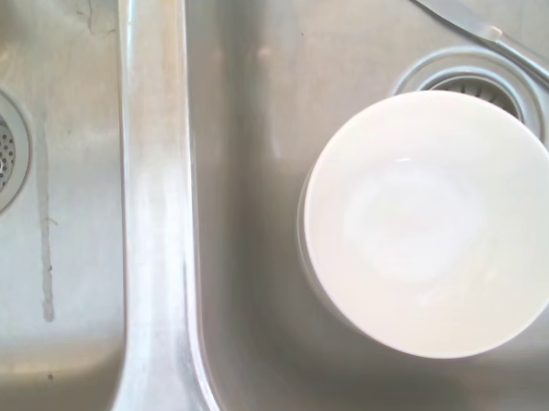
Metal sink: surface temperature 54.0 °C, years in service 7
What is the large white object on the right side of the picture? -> It is a white bowl.
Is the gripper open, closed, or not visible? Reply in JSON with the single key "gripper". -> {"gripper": "not visible"}
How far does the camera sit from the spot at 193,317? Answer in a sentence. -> The spot at 193,317 is at a depth of 0.224 meters.
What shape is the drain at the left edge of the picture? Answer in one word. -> Round
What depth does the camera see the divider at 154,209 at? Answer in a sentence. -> The camera is separated from the divider at 154,209 by 0.227 meters.
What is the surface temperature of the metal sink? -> The surface temperature of the metal sink is 54.0 °C.
